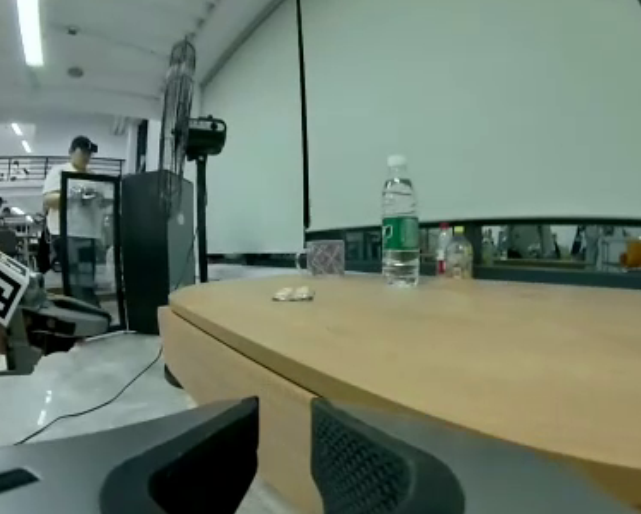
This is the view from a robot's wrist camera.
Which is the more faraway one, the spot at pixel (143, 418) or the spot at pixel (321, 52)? Farther: the spot at pixel (321, 52)
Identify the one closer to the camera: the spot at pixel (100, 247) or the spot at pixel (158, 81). The spot at pixel (100, 247) is nearer.
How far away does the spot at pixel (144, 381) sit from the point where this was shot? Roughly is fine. Close to 3 feet.
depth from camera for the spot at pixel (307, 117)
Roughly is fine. I'd estimate 5 feet.
